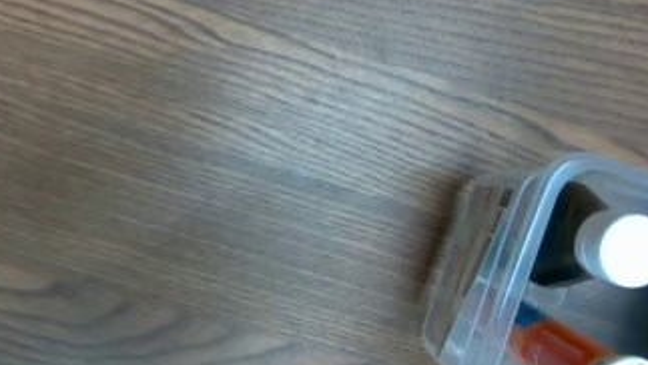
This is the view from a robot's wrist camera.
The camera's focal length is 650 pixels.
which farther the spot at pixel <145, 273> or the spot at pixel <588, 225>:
The spot at pixel <145, 273>
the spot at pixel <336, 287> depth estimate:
36.8 centimeters
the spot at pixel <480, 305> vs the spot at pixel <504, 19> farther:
The spot at pixel <504, 19>
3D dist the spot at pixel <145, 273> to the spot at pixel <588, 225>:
21.9 centimeters
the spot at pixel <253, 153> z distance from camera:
35.4 centimeters
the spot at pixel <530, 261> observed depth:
28.1 centimeters
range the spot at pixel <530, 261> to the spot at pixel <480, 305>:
3.6 centimeters
